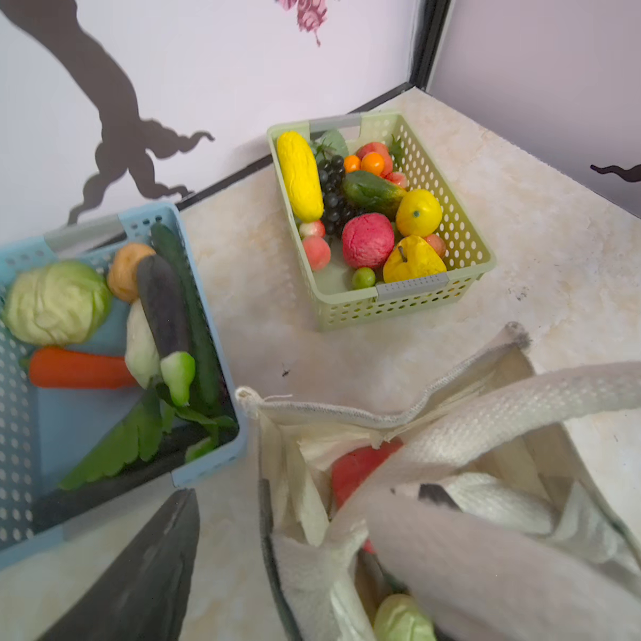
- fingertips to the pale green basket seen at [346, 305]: 30.2 centimeters.
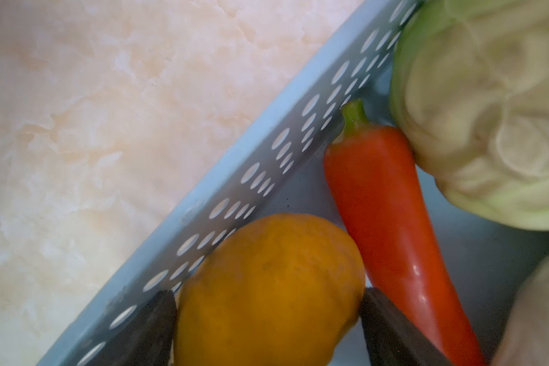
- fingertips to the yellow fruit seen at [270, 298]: 2.0 centimeters.
